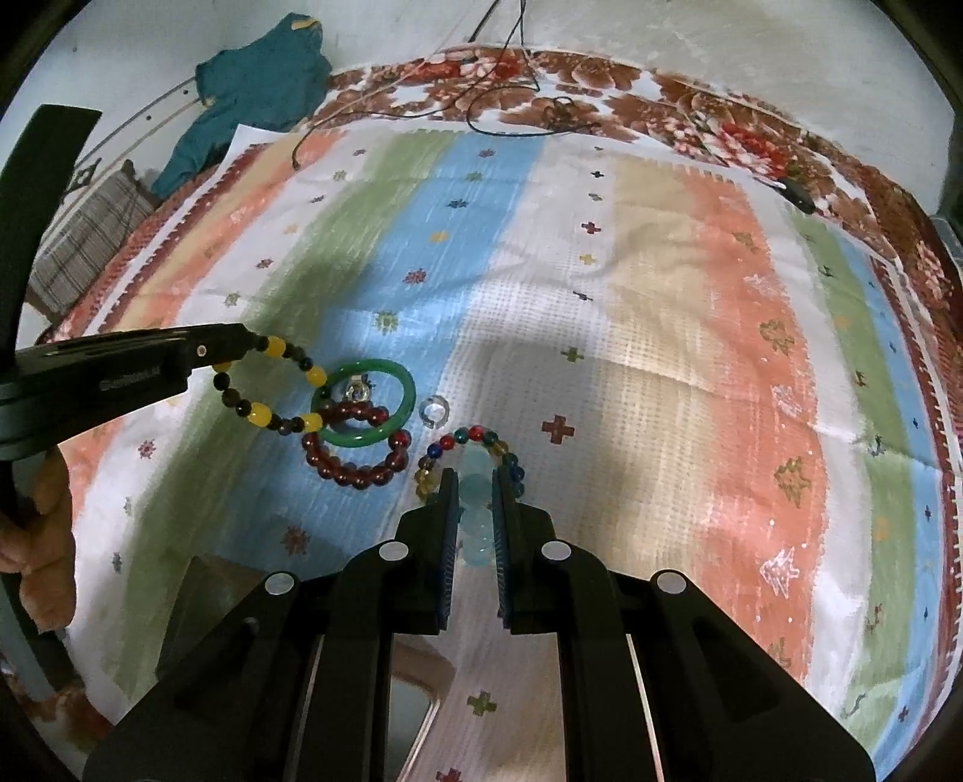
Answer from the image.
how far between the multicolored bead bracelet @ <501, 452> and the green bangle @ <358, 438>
The distance separating the multicolored bead bracelet @ <501, 452> and the green bangle @ <358, 438> is roughly 0.094 m.
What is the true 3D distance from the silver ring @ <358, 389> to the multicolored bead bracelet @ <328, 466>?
A straight line from the silver ring @ <358, 389> to the multicolored bead bracelet @ <328, 466> would be 0.060 m long.
